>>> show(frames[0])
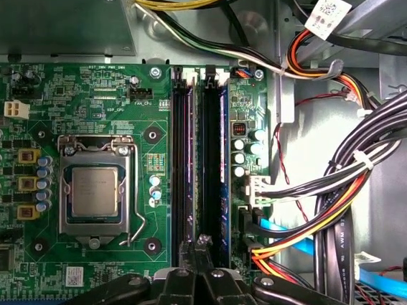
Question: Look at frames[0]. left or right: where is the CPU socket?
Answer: left

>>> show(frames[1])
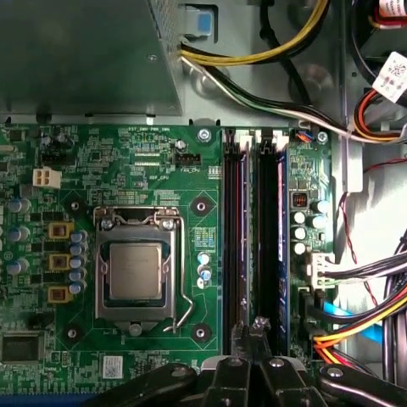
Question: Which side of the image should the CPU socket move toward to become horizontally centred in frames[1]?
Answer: right

